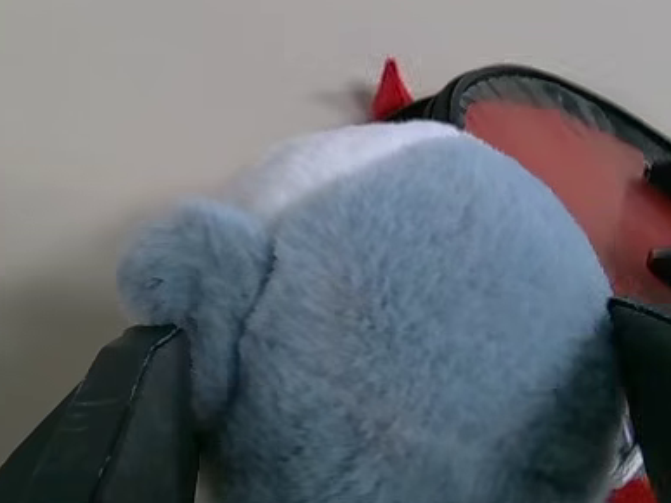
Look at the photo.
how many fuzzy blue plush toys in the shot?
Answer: just one
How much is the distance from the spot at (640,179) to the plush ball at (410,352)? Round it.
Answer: 6in
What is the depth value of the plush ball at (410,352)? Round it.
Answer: 3in
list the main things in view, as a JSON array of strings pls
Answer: ["blue and white plush toy", "red item with black trim", "small red pointed thing", "black gripper fingers", "pale plain surface"]
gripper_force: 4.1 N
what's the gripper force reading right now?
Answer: The gripper force reads 4.1 N.
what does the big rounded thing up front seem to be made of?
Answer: soft, fuzzy plush fabric
